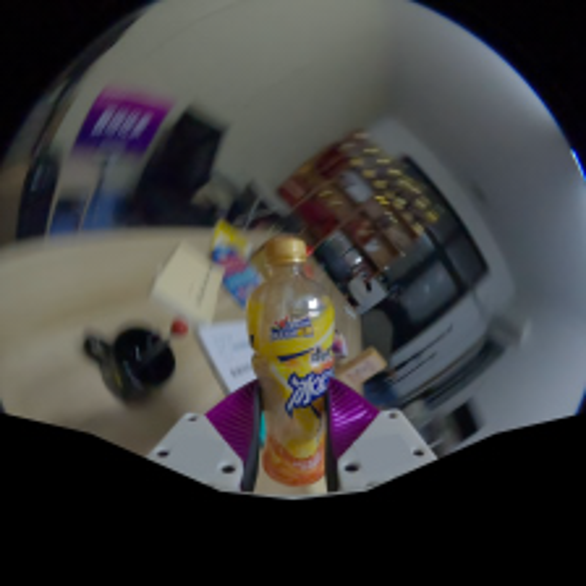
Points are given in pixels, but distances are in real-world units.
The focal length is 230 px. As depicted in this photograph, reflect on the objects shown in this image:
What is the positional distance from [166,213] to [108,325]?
1.190 m

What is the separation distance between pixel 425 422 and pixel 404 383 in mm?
1702

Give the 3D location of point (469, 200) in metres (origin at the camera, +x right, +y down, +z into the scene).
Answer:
(2.826, -1.470, 2.584)

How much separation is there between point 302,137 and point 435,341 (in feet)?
11.811

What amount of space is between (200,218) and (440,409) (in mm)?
3584

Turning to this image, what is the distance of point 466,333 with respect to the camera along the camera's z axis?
3.007 m

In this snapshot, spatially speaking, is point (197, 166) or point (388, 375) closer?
point (197, 166)

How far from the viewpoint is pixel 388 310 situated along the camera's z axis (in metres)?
3.332

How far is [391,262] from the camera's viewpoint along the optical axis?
298.8cm

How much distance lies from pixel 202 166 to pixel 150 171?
0.380m

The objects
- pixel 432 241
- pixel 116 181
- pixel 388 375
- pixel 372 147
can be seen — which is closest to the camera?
pixel 116 181

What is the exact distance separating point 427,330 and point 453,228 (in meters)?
1.694

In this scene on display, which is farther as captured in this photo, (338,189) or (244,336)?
(338,189)

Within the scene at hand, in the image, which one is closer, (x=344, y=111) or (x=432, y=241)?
(x=344, y=111)

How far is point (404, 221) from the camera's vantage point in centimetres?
282.3

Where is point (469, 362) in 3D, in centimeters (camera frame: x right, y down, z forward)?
(313.0, 124.8, 298.1)

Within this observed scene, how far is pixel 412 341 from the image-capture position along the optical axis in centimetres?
332.4

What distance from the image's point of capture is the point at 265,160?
2.311 meters

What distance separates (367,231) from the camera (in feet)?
9.743

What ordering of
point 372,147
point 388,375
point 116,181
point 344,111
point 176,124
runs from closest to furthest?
point 176,124 → point 116,181 → point 344,111 → point 372,147 → point 388,375

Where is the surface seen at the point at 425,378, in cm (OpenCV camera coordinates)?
(233.6, 152.3, 334.7)

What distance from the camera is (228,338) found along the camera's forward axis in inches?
17.63

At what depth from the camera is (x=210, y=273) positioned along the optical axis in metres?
0.533
